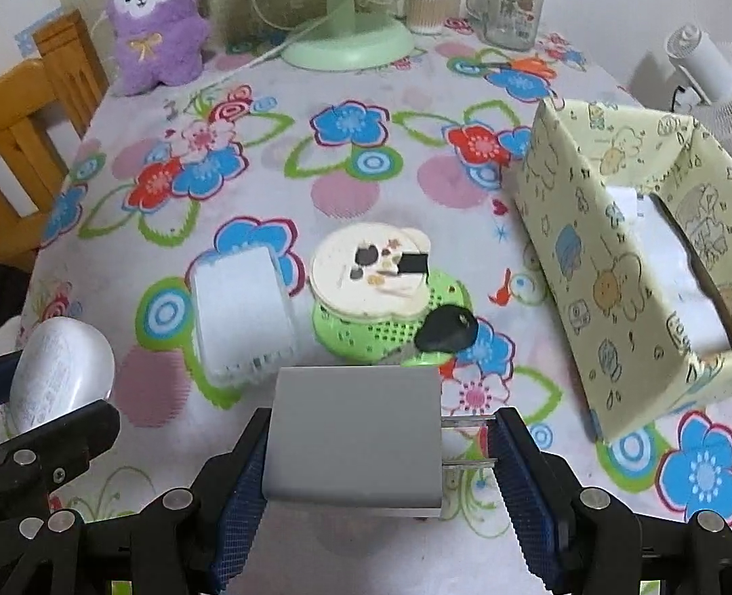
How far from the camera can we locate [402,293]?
0.826 feet

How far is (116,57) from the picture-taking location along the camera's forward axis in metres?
0.414

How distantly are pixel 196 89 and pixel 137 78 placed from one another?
9.4 cm

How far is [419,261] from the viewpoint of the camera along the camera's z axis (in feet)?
0.870

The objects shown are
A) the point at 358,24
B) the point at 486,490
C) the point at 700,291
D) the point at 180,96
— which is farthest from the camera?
the point at 358,24

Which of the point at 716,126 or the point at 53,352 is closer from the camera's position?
the point at 53,352

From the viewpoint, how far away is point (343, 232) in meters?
0.282

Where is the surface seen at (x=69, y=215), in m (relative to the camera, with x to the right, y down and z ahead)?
(-0.299, -0.085, 0.337)

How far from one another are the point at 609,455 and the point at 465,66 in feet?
1.500

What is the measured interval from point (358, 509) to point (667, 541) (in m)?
0.073

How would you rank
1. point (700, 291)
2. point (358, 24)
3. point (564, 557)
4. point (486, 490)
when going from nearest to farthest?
point (564, 557) → point (486, 490) → point (700, 291) → point (358, 24)

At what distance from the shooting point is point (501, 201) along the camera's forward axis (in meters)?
0.319

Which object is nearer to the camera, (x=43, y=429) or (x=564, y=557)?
(x=564, y=557)

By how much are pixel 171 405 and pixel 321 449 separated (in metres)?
0.177

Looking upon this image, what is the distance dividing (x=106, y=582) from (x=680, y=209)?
40.3 centimetres

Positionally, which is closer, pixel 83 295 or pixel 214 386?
pixel 214 386

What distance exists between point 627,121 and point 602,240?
131 millimetres

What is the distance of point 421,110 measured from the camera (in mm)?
392

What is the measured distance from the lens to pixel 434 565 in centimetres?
18.3

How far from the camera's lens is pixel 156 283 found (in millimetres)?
286

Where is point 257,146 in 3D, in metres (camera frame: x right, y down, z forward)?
(-0.103, -0.143, 0.369)

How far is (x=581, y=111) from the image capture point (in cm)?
23.8

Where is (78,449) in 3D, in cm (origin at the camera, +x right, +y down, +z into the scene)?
(-9.0, 4.6, 10.1)
